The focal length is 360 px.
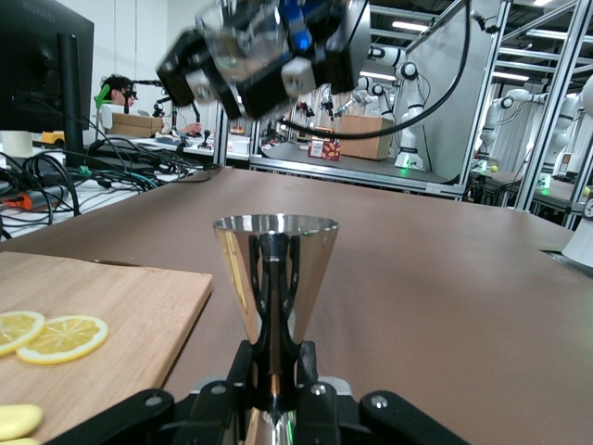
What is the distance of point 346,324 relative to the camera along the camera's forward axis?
0.390 metres

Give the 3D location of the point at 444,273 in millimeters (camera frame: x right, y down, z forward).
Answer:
(235, 77, 580)

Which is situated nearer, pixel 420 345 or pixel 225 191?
pixel 420 345

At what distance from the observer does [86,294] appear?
34.1 cm

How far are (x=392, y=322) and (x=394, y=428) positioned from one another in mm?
326

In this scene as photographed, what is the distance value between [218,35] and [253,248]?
24.4 centimetres

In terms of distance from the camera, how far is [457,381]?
31.7cm

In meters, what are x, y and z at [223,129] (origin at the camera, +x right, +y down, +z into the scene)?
(-0.299, -0.384, 1.417)

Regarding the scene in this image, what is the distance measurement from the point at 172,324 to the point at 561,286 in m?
0.623

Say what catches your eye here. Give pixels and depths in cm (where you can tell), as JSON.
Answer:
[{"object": "beaker", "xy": [243, 38]}, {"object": "measuring cup", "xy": [275, 279], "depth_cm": 11.6}]

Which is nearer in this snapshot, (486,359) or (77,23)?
(486,359)

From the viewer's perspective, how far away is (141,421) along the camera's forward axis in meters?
0.100

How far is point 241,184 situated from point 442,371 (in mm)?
888

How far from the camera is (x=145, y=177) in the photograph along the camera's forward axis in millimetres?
940

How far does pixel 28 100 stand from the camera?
2.729 ft

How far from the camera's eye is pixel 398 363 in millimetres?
332

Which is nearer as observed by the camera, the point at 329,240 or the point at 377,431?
the point at 377,431

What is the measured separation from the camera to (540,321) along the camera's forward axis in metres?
0.459
